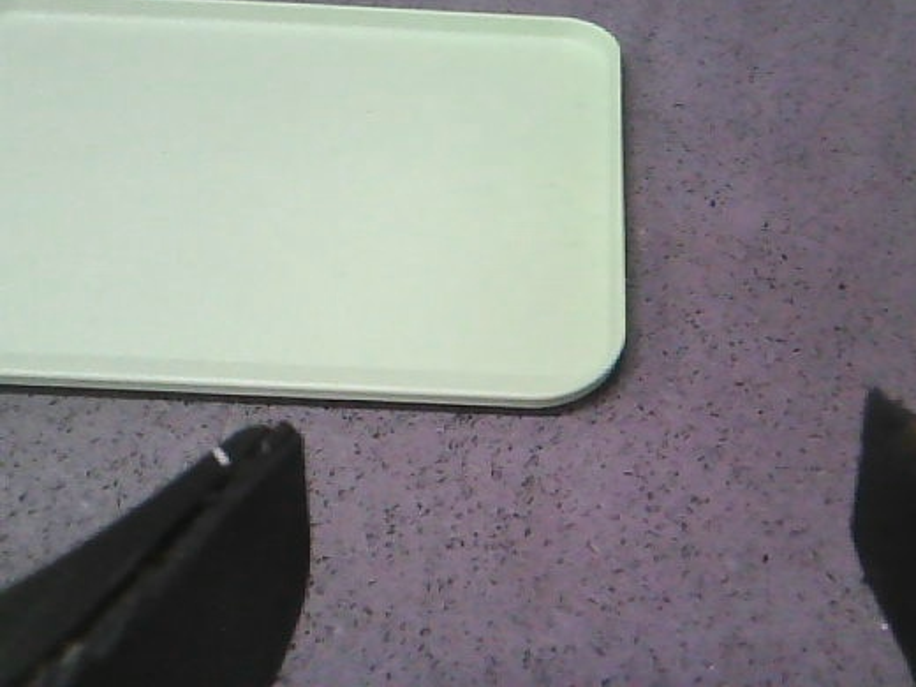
Question: Tell me how far the end effector's fingertips are from the tray near x=265, y=198.
(A) 63 mm
(B) 107 mm
(C) 182 mm
(D) 310 mm
Answer: (D)

